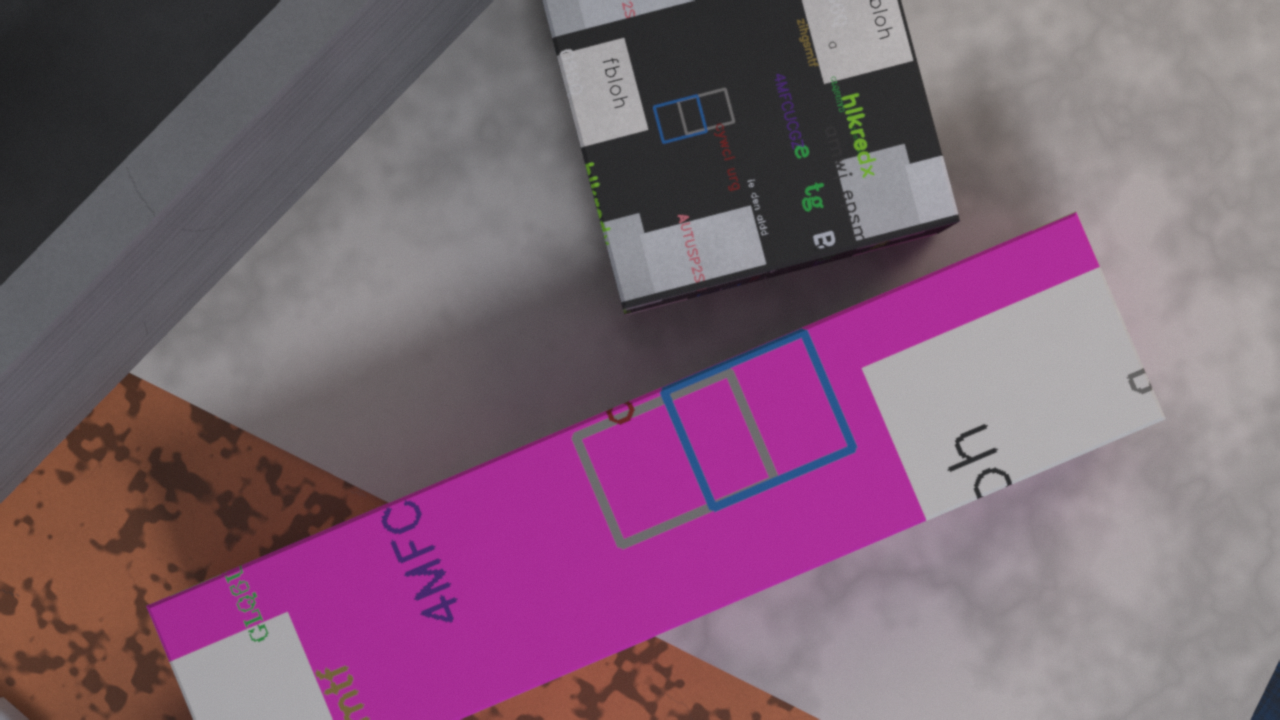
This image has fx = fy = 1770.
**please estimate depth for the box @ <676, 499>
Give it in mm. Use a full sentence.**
Along the camera's viewing axis, the box @ <676, 499> is 360 mm out.

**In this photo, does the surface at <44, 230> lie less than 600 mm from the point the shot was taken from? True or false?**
true

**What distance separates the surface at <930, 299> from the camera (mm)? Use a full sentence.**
The camera is separated from the surface at <930, 299> by 361 mm.

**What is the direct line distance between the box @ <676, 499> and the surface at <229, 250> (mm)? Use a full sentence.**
Taking depth into account, the box @ <676, 499> and the surface at <229, 250> are 112 mm apart.

